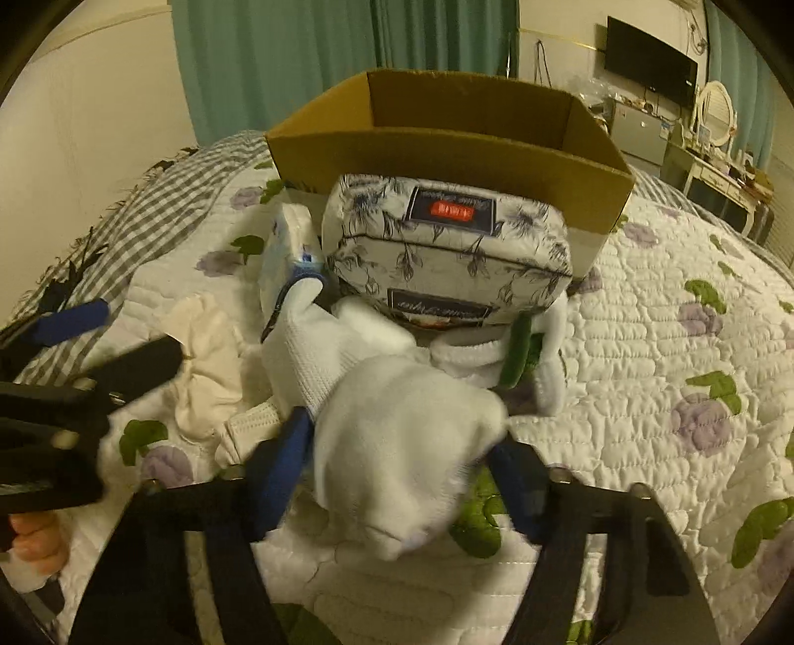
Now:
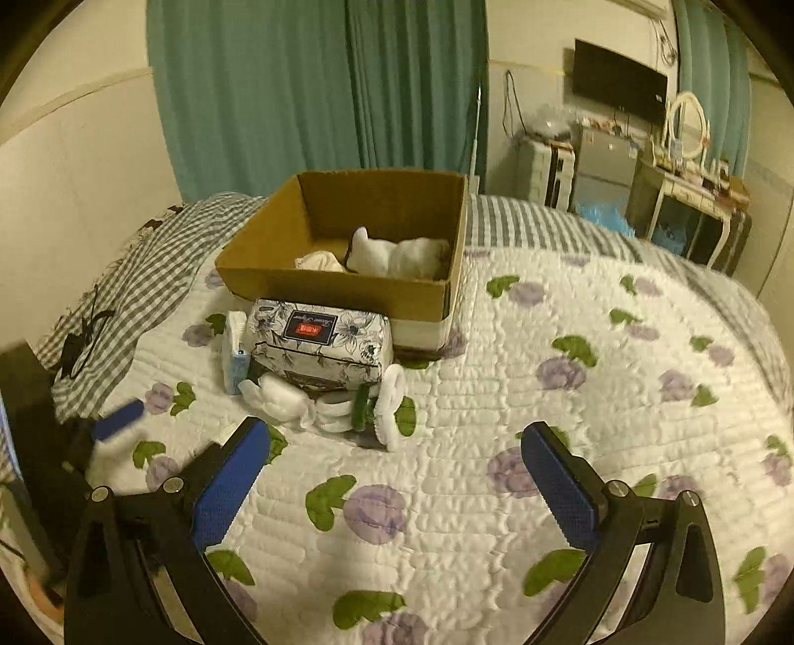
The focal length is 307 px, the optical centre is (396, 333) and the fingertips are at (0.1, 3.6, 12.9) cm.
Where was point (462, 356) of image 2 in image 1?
[602, 292]
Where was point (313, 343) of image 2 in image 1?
[466, 231]
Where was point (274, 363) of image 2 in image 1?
[373, 276]
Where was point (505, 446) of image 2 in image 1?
[682, 395]
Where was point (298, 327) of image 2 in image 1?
[434, 206]
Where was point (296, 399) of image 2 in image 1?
[398, 341]
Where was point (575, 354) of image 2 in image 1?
[707, 300]
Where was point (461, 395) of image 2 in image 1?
[611, 339]
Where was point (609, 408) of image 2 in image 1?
[753, 353]
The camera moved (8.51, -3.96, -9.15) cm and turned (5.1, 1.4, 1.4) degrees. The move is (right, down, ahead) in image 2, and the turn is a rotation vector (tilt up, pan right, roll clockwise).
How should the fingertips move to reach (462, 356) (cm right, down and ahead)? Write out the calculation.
In image 1: (602, 292)
Lens distortion: too large to triangulate
Estimated depth ≈ 29.0 cm
Right of the camera ≈ 6.4 cm
Down from the camera ≈ 2.3 cm
Offset = (right, down, depth) − fingertips = (6.4, 2.3, 29.0) − (0.1, 3.6, 12.9) = (6.3, -1.3, 16.1) cm
Between the fingers? no
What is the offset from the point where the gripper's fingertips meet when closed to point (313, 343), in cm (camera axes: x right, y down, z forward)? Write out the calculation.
In image 1: (466, 231)
Lens distortion: small
Corrected for the turn = (466, 231) rotated by (-5.1, -1.4, -1.4) degrees = (454, 259)
Parallax in x = 454 − 313 = 141 px
Pixels from centre = 454 − 396 = 58 px
Depth = (focal length × move right − pixels from centre × move ahead) ÷ parallax = (307 × 8.51 − 58 × (-9.15)) ÷ 141 = (2612.57 − (-530.7)) ÷ 141 = 3143.27 ÷ 141 = 22.3 cm
Right of the camera ≈ -6.2 cm
Down from the camera ≈ 0.7 cm
Offset = (right, down, depth) − fingertips = (-6.2, 0.7, 22.3) − (0.1, 3.6, 12.9) = (-6.3, -2.9, 9.4) cm
Between the fingers? no
